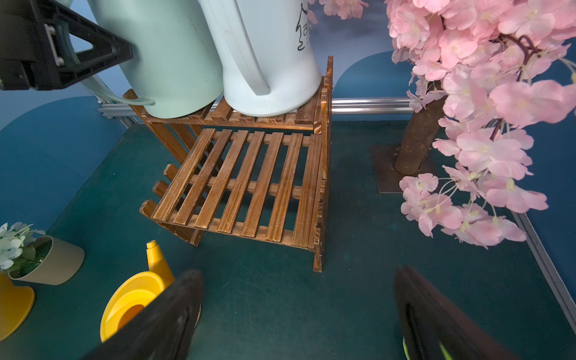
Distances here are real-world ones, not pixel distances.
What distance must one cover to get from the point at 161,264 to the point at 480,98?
502 mm

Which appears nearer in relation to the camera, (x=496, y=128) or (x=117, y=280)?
(x=496, y=128)

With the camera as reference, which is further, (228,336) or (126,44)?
(228,336)

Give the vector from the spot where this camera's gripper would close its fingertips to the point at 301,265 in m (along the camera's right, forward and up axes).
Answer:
(0.024, 0.324, -0.132)

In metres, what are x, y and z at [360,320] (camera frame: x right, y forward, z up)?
(0.128, 0.355, -0.246)

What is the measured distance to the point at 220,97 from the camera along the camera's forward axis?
0.32m

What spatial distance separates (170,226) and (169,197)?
64 millimetres

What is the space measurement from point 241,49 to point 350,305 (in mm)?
412

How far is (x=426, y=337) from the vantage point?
76mm

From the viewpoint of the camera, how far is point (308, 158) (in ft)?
1.25

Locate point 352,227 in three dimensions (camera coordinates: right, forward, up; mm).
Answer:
(144, 446, -118)

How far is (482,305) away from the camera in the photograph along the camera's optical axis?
343mm

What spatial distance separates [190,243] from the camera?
466 millimetres

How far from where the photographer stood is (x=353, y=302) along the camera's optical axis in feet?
1.22

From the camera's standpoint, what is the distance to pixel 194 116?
301 mm

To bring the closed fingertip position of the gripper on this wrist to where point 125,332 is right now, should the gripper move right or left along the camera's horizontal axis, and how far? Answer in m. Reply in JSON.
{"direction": "left", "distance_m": 0.054}

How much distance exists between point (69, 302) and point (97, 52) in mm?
533

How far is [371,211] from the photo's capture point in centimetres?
45.9

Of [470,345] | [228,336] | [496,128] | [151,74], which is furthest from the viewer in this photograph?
[228,336]

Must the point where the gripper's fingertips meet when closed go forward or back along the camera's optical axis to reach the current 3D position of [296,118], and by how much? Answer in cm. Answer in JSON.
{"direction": "forward", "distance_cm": 16.9}

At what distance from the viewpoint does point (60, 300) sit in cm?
44.6

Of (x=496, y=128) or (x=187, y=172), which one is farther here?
(x=187, y=172)

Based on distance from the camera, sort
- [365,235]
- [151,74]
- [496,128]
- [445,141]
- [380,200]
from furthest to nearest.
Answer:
[380,200] → [365,235] → [151,74] → [445,141] → [496,128]

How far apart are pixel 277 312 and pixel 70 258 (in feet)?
1.62

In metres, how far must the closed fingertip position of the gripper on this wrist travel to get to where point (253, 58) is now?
0.18

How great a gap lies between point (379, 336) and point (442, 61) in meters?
0.40

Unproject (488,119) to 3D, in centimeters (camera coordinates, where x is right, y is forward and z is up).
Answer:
(17.1, 17.2, 4.0)
